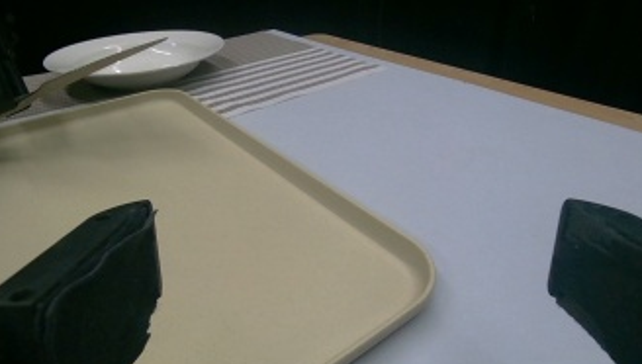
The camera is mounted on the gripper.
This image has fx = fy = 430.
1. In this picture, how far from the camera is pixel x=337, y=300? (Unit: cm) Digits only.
21.4
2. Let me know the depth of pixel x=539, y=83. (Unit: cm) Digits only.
141.7
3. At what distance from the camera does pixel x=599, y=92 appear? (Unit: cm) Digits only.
137.6
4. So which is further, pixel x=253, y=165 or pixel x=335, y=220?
pixel x=253, y=165
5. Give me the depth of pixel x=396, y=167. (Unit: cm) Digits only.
33.2
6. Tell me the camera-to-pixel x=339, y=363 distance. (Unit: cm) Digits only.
17.3
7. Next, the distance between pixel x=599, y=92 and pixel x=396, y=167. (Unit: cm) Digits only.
136.8
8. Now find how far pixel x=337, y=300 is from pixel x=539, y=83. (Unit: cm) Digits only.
145.2
